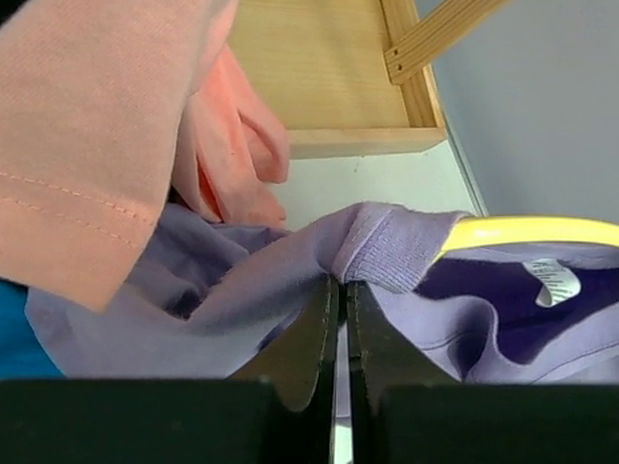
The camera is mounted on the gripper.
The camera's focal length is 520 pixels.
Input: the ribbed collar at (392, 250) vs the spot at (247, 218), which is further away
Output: The spot at (247, 218) is deeper.
